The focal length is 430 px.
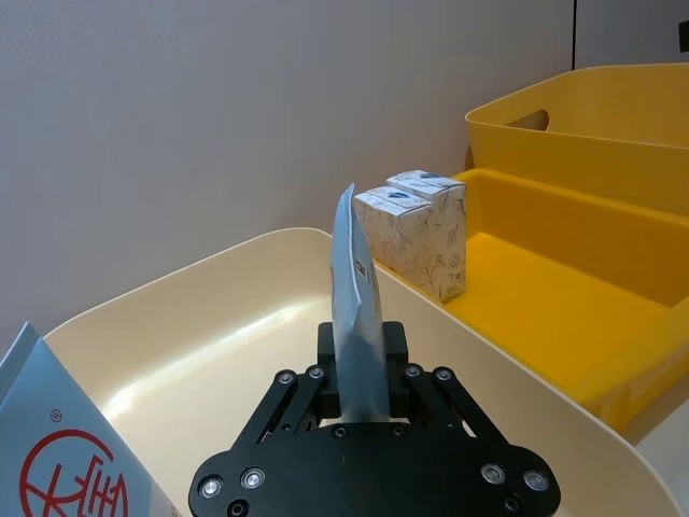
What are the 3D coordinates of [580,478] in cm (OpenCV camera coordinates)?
(10.1, 9.3, 17.9)

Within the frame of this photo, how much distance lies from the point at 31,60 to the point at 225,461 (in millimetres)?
289

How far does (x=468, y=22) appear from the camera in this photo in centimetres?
40.5

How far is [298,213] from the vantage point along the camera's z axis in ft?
1.30

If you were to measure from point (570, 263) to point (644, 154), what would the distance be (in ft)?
0.36

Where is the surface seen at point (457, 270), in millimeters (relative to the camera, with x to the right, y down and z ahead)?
(94, 9, 351)

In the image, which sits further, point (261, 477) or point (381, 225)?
point (381, 225)

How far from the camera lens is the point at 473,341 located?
219 mm

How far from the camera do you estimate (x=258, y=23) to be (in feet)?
1.05

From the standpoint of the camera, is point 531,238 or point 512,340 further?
point 531,238

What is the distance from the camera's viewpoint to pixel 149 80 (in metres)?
0.30

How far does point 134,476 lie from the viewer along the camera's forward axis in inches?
5.38

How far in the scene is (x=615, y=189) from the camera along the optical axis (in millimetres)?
307

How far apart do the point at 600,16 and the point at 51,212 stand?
1.927ft

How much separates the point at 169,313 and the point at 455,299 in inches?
9.57

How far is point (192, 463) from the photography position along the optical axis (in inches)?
10.99

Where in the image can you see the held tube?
(353,270)
